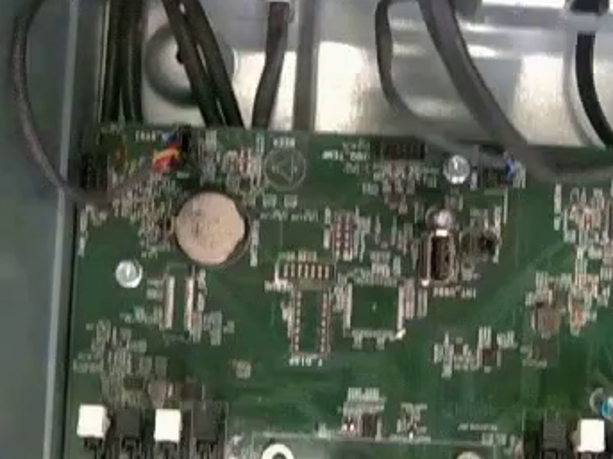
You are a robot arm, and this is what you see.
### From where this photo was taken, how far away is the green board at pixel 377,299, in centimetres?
20.7

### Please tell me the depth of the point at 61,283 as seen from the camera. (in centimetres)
20.5

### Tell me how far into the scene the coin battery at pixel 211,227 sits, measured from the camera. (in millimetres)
204

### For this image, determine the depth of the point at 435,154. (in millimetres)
210

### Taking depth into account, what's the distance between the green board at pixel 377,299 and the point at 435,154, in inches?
1.8

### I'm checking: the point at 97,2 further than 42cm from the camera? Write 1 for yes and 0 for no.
0

